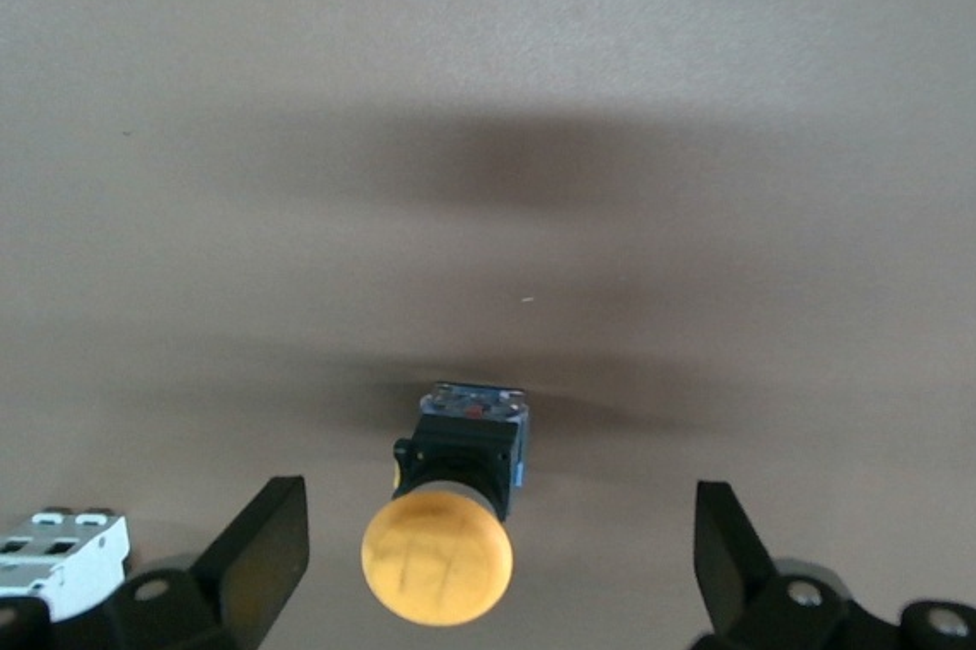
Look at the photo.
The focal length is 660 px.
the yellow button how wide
1.5 inches
